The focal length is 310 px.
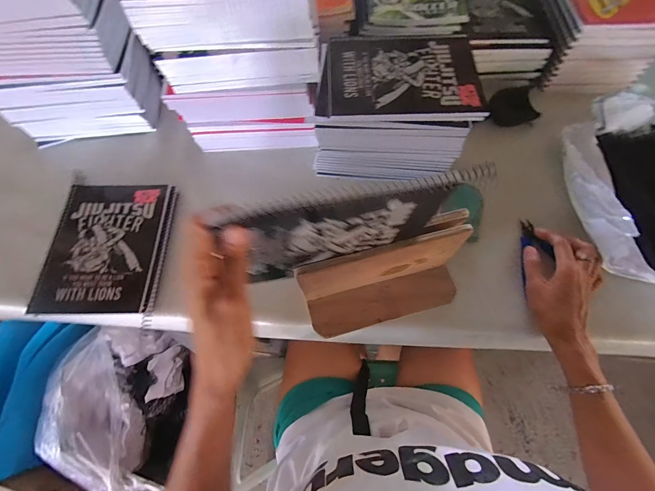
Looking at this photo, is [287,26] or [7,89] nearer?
[287,26]

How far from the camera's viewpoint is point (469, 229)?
13.29 inches

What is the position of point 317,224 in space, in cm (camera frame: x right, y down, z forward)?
(-0.9, -1.8, 25.9)

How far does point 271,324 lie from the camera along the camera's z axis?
43.7 centimetres

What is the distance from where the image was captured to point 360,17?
1.590 ft

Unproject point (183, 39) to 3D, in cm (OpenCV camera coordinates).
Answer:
(-16.9, -24.1, 36.2)

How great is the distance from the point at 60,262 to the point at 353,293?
399 millimetres

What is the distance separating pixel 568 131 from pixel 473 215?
0.681 feet

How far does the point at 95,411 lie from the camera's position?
47.8cm

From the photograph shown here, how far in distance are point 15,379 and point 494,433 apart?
4.025ft

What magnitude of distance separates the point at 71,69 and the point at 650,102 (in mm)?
812

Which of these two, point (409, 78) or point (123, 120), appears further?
point (123, 120)

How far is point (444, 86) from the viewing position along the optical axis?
40.0cm

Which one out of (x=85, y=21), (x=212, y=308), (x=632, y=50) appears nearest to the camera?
(x=212, y=308)

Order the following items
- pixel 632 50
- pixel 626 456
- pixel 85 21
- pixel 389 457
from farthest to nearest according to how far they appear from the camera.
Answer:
pixel 632 50
pixel 85 21
pixel 626 456
pixel 389 457

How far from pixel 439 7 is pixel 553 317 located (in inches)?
18.47

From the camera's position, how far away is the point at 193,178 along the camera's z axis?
491 millimetres

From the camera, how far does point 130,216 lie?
1.483 feet

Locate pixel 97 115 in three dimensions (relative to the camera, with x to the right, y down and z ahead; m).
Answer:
(-0.347, -0.196, 0.468)

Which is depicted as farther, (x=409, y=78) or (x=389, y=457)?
(x=409, y=78)

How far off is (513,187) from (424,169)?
24.0 cm

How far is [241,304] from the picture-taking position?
0.227 meters

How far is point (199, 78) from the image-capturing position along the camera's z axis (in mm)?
411
